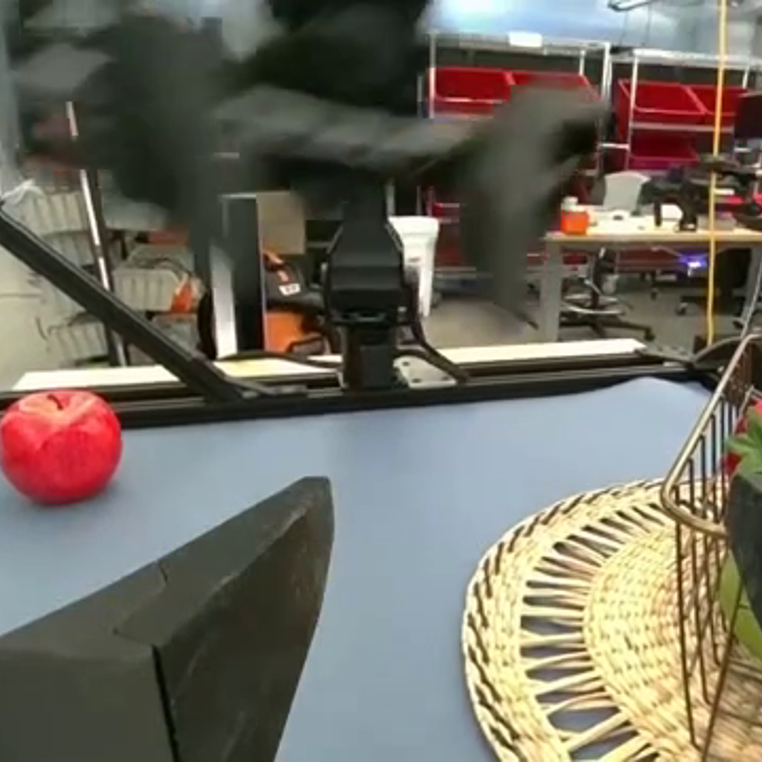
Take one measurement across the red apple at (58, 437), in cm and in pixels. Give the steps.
Real span: about 7.8 cm
Endpoints: (58, 390), (58, 504)
Span in the image = 504 - 390 = 114 px
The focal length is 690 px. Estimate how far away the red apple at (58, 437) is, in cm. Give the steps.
Depth = focal length * real span / span in the image = 690 * 7.8 / 114 = 47.2 cm
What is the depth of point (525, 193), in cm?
23.2
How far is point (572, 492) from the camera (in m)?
0.507
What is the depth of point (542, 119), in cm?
22.9
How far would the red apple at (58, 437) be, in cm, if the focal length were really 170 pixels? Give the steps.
Depth = focal length * real span / span in the image = 170 * 7.8 / 114 = 11.6 cm
